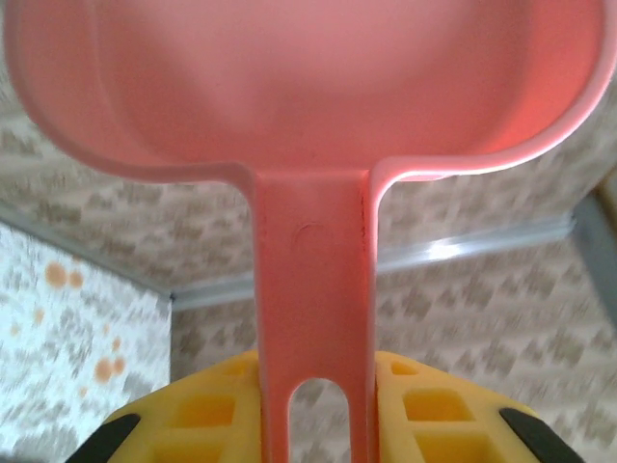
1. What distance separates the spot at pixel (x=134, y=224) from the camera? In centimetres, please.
62.8 centimetres from the camera.
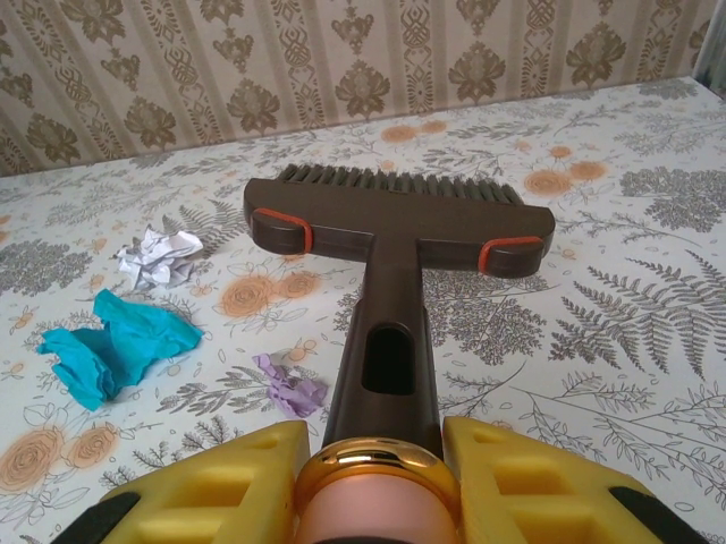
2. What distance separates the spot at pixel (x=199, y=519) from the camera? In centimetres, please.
5.9 centimetres from the camera.
